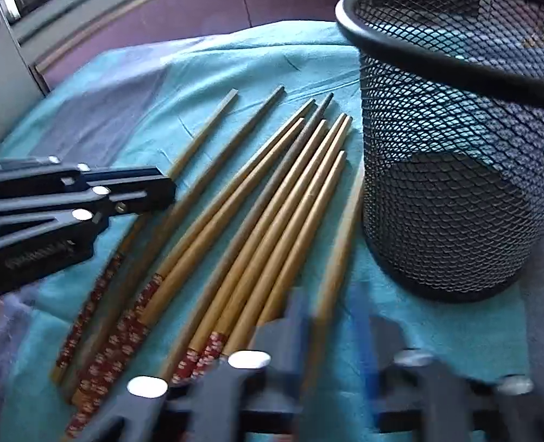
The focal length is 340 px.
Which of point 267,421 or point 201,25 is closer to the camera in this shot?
point 267,421

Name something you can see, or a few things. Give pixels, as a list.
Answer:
- mesh holder (478, 144)

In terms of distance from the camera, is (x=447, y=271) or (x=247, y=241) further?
(x=247, y=241)

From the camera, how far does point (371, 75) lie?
7.2 centimetres

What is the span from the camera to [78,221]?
10.9cm

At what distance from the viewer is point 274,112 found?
210 mm

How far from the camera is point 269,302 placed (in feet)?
0.418

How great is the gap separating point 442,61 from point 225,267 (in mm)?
118

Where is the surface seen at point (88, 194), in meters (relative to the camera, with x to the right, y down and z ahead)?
(-0.082, -0.011, 0.131)

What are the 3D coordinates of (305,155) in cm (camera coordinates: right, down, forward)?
(1.8, -3.5, 17.4)

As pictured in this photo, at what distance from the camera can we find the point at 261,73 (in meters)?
0.238

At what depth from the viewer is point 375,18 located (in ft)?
0.295

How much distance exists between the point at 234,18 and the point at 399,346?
107.7 cm

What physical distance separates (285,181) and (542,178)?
0.393ft

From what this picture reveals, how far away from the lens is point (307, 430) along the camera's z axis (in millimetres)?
99

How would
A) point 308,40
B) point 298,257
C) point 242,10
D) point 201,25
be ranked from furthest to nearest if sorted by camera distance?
1. point 242,10
2. point 201,25
3. point 308,40
4. point 298,257

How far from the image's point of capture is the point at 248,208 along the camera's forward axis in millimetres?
166

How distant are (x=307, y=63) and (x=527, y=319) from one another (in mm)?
220
